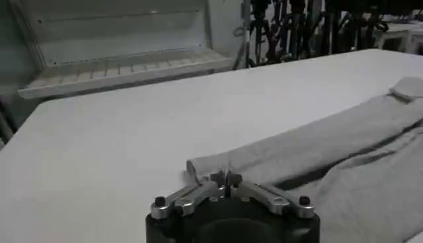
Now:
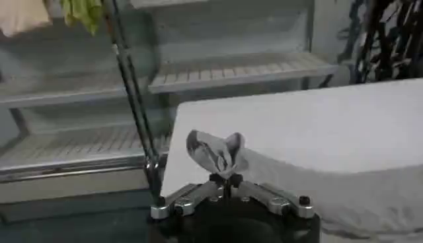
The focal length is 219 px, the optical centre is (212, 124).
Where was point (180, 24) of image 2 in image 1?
[62, 18]
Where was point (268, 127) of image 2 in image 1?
[142, 115]
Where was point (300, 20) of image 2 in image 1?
[198, 18]
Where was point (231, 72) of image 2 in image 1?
[129, 70]
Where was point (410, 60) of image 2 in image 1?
[291, 54]
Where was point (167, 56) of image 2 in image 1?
[52, 57]
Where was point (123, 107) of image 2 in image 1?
out of view
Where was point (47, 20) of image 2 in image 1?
out of view
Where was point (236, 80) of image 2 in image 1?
[133, 77]
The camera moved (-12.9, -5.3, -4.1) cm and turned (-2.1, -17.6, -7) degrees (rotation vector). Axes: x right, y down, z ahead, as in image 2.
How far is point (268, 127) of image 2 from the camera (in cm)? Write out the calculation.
Match in image 1: (142, 115)
Lens distortion: small
Without the rotation = (142, 115) rotated by (2.1, 17.6, 7) degrees = (213, 103)
Shift in x = 213 - 268 = -55 px
Pixels from centre = 213 - 212 = 1 px
Depth = (focal length * move right - pixels from centre * move ahead) / shift = (219 * (-12.9) - 1 * (-4.1)) / (-55) = (-2825.1 - (-4.1)) / (-55) = -2821 / (-55) = 51.3 cm
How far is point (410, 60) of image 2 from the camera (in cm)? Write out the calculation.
Match in image 1: (291, 54)
Lens distortion: small
Without the rotation = (291, 54) rotated by (2.1, 17.6, 7) degrees = (392, 47)
Shift in x = 392 - 410 = -18 px
Pixels from centre = 392 - 212 = 180 px
Depth = (focal length * move right - pixels from centre * move ahead) / shift = (219 * (-12.9) - 180 * (-4.1)) / (-18) = (-2825.1 - (-738)) / (-18) = -2087.1 / (-18) = 115.9 cm
